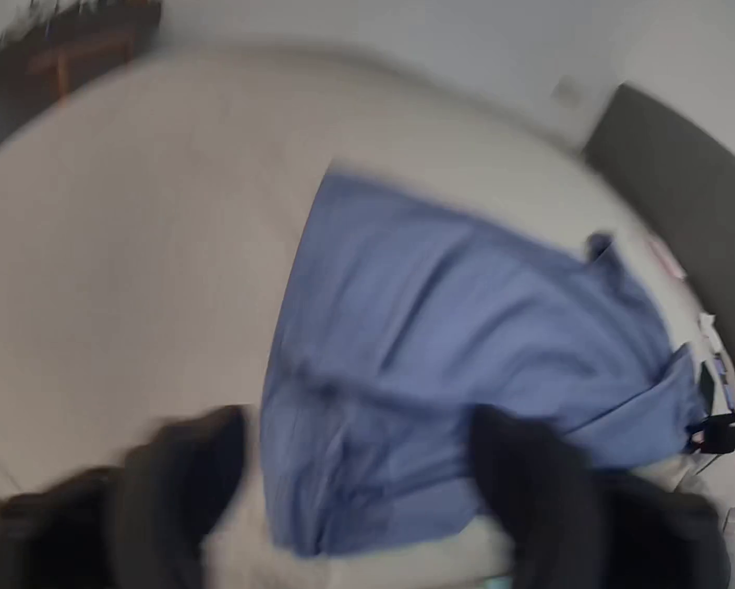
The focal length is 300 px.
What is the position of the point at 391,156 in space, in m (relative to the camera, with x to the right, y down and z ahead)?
(0.048, -0.266, 0.531)

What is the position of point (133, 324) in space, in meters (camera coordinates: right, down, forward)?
(-0.190, 0.028, 0.193)

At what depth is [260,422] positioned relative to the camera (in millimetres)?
184

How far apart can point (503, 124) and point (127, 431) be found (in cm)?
161.6

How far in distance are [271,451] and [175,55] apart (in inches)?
65.66

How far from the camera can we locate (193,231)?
27.4 centimetres

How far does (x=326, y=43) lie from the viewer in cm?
94.6

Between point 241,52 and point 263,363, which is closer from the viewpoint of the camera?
point 263,363

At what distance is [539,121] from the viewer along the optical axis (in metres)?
1.155

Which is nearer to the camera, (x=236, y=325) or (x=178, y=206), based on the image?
(x=236, y=325)

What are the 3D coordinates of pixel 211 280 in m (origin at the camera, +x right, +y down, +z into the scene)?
(-0.141, -0.012, 0.244)

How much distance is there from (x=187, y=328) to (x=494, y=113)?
4.928 feet

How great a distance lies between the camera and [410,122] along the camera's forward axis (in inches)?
29.18

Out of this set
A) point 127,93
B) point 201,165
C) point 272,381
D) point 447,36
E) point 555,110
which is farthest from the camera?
point 555,110

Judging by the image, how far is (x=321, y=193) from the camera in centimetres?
37.2

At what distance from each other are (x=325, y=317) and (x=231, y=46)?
1425mm

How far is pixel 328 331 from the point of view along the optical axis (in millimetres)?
246

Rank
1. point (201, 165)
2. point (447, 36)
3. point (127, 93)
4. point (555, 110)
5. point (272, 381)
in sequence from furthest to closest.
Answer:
1. point (555, 110)
2. point (447, 36)
3. point (127, 93)
4. point (201, 165)
5. point (272, 381)

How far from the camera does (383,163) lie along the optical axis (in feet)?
1.626

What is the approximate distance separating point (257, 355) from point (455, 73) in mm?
1393

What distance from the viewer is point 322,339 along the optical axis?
0.240m

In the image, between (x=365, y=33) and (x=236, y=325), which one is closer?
(x=236, y=325)

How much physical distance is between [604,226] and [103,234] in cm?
115.2
